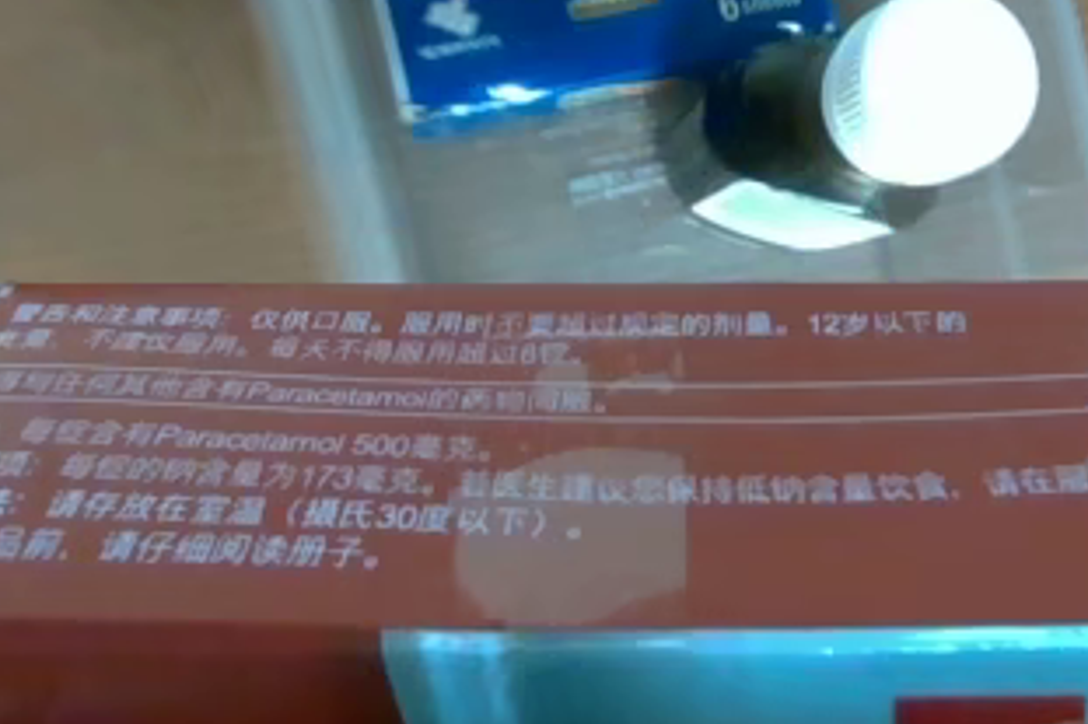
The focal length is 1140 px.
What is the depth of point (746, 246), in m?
0.287
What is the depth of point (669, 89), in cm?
28.1
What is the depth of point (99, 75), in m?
0.265
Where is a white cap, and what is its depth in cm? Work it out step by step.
Position in the image: (935, 68)
Edge pixels: (854, 165), (1007, 11)
Span in pixels = sqrt((1007 - 854)^2 + (165 - 11)^2) = 217 px
Physical span: about 3.4 cm
Depth = focal length * physical span / span in pixels = 1140 * 3.4 / 217 = 17.9 cm
